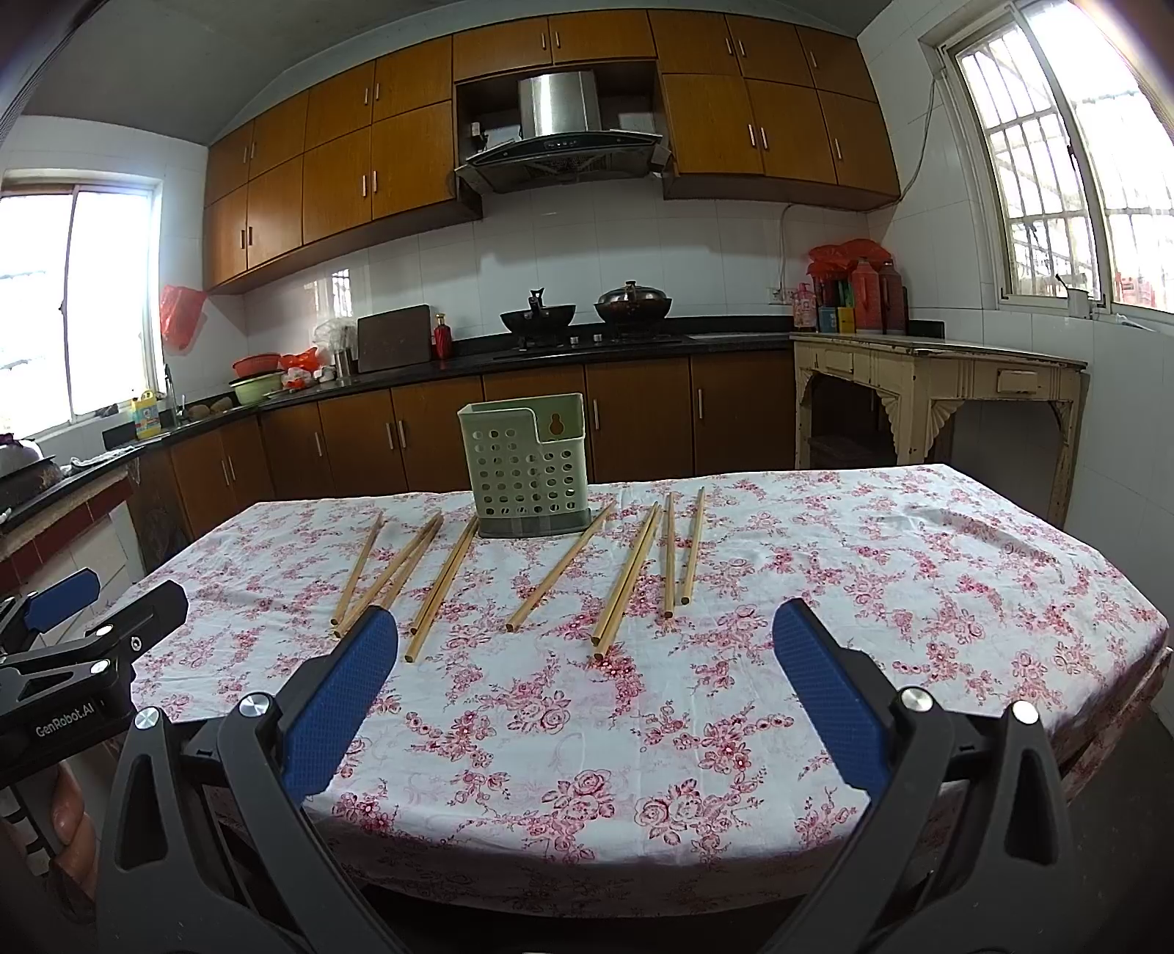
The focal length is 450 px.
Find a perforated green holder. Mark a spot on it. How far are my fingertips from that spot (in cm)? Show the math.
Where the fingertips would meet: pixel (590, 601), depth ~ 12.9 cm
Perforated green holder: pixel (523, 445), depth ~ 46.3 cm
Ahead = object depth - fingertip depth = 46.3 - 12.9 = 33.4 cm
Right of the fingertips ~ -6.6 cm
Down from the fingertips ~ -6.8 cm
Total distance = sqrt(ahead**2 + right**2 + down**2) = sqrt(33.4**2 + (-6.6)**2 + (-6.8)**2) = 34.7 cm
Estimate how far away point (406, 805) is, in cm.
18.0
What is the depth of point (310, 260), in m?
1.893
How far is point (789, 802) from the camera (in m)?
0.166
